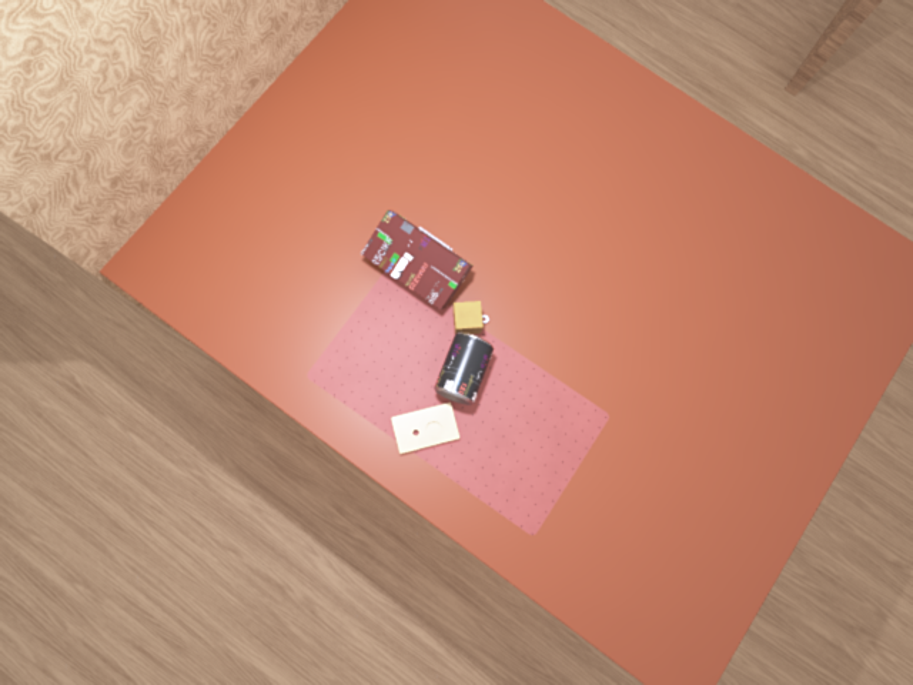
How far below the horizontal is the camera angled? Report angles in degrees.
Approximately 77 deg.
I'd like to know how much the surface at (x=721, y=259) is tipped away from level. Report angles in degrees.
Approximately 0 deg.
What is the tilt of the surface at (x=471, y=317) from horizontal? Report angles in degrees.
Approximately 0 deg.
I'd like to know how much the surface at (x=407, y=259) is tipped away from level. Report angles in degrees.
Approximately 24 deg.
